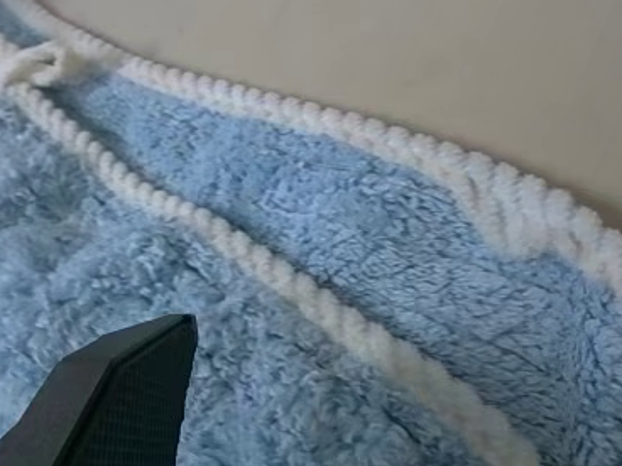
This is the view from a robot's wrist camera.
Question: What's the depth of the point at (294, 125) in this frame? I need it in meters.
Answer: Somewhere near 0.148 m.

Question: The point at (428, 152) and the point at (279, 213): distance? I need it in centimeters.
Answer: About 3.7 cm.

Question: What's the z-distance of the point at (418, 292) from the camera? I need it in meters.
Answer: Looks like 0.109 m.

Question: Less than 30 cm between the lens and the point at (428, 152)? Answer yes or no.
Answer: Yes

